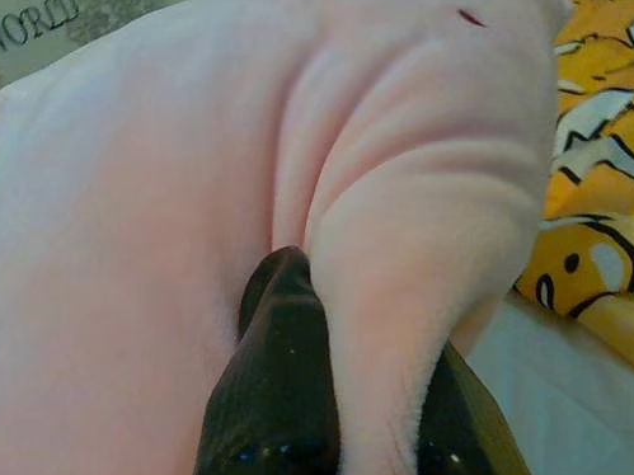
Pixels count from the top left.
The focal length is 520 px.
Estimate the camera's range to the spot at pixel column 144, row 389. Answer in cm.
Roughly 8.8 cm.
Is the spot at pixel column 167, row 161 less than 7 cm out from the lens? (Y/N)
N
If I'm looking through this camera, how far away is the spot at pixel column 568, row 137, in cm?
46.1 cm, roughly.
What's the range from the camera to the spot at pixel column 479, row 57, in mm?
I'd say 126 mm.
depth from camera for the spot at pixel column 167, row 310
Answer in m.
Around 0.097 m.
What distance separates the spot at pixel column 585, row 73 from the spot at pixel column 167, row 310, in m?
Looks like 0.614 m.
